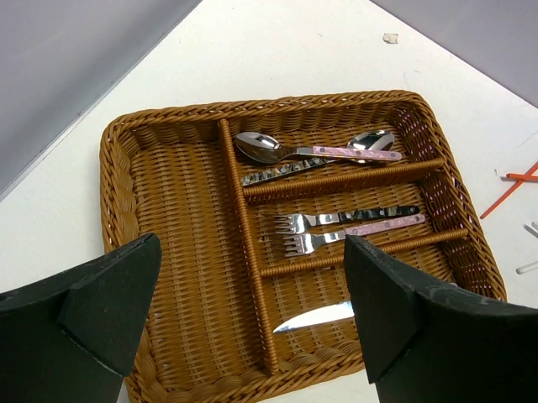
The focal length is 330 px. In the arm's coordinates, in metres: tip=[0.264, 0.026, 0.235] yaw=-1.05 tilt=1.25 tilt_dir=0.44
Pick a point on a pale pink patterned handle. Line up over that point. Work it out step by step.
Pale pink patterned handle: at (397, 222)
Where the gripper would land: (209, 289)
Error right in the picture ~ 0.224 m
Error up in the picture ~ 0.086 m
Picture right, in the arm's axes = (cos(yaw), sin(yaw)) = (cos(-1.05), sin(-1.05)) = (0.498, -0.867)
Picture up, in the arm's axes = (-sin(yaw), cos(yaw)) = (0.867, 0.498)
Move = error right * picture right + error up * picture up = 0.224 * (0.498, -0.867) + 0.086 * (0.867, 0.498) = (0.186, -0.151) m
Target = tip + move = (0.264, 0.026) + (0.186, -0.151) = (0.450, -0.125) m
Distance to move = sqrt(0.186**2 + (-0.151)**2) = 0.240 m
Already lined up (within 0.02 m)? 0.240 >= 0.02, so no
